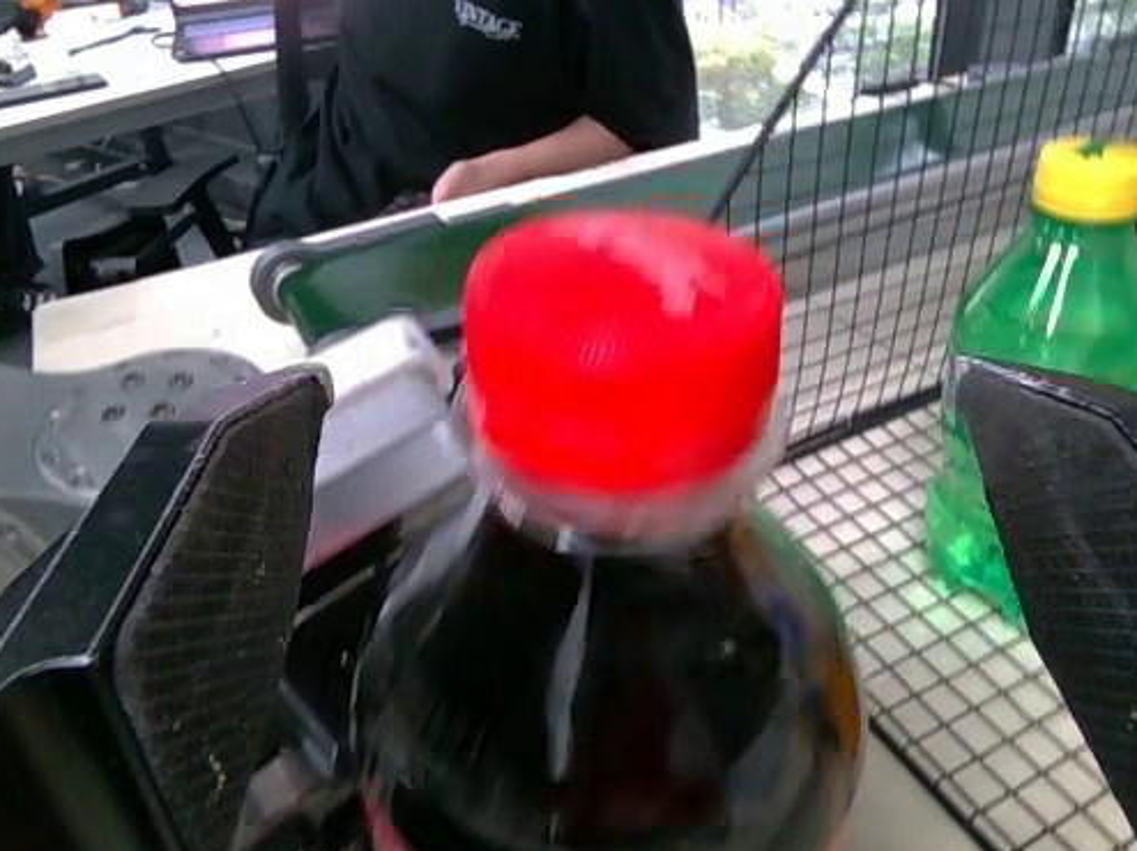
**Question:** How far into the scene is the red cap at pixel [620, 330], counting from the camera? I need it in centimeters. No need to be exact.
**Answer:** 7 cm.

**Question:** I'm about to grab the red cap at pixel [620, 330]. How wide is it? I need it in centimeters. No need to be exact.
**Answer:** 3 cm.

